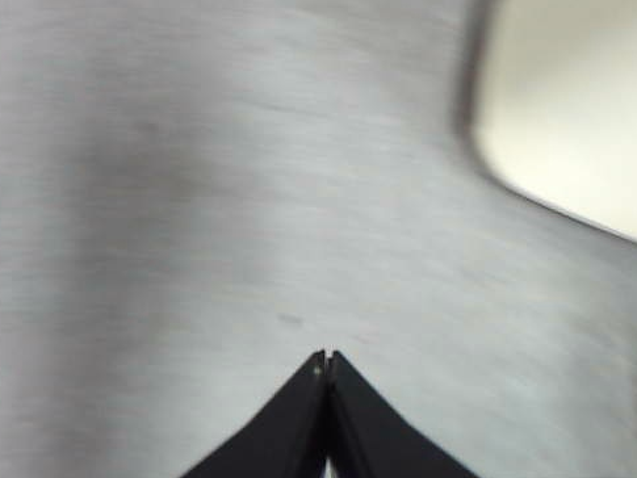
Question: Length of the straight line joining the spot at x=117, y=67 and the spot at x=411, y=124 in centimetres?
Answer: 16.9cm

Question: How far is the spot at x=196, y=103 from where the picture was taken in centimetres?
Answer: 31.5cm

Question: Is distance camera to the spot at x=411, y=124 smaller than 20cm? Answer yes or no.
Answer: No

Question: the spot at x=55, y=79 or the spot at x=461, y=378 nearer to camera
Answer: The spot at x=55, y=79

